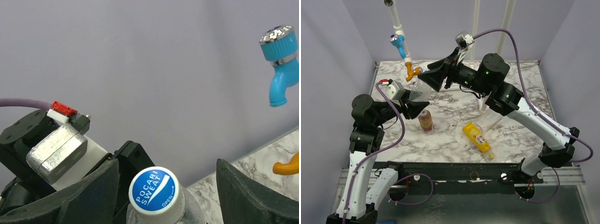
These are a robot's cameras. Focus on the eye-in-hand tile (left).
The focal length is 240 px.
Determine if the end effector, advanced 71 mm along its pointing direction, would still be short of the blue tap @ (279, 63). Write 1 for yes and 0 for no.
1
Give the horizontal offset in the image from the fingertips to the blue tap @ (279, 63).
Right: 0.126 m
